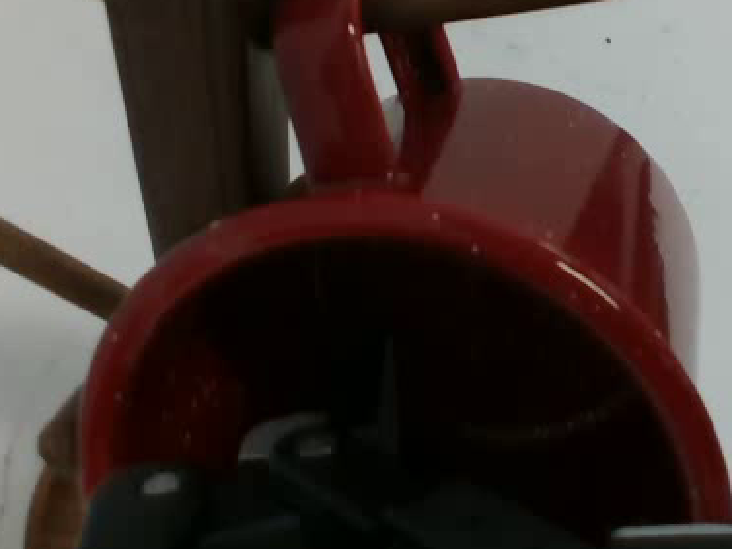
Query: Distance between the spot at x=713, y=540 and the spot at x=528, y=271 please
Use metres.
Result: 0.051
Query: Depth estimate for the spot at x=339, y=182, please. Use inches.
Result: 6.9
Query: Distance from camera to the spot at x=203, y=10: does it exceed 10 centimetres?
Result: yes
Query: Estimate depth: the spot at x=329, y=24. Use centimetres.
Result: 17.4
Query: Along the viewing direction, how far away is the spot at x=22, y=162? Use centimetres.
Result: 49.1
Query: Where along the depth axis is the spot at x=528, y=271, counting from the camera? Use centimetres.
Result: 15.6
